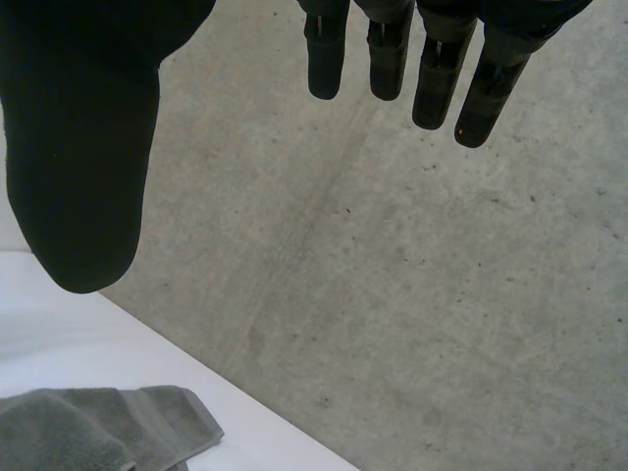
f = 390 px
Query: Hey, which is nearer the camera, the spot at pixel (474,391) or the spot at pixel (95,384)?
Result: spot at pixel (95,384)
